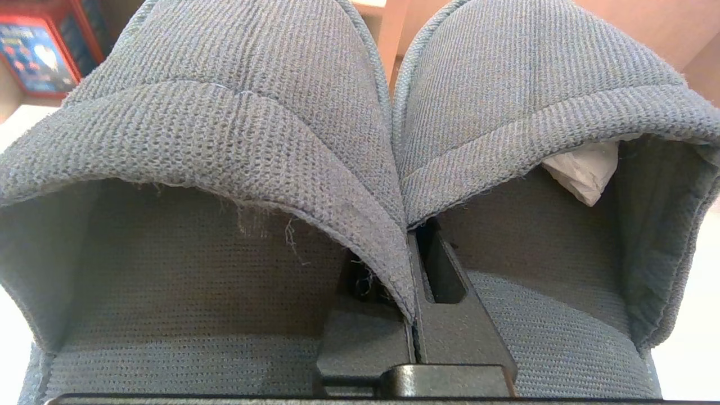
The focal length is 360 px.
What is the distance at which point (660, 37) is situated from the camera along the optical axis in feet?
4.000

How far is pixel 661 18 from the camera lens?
116.5 centimetres

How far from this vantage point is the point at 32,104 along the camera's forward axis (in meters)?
0.827

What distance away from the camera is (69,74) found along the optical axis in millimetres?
800

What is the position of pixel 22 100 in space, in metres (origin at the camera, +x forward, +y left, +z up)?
(0.823, 0.774, 0.233)

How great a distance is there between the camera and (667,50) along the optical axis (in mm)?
1256

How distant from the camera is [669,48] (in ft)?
4.096

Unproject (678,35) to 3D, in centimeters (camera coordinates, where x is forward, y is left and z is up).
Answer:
(121.3, -107.5, 56.7)

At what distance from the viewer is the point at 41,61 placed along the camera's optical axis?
0.774 metres

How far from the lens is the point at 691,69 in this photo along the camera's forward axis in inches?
50.44

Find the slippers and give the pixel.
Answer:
(385,146)
